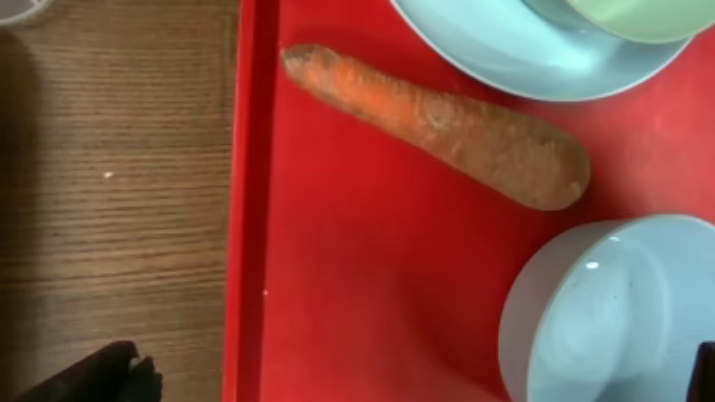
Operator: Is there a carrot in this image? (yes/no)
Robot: Yes
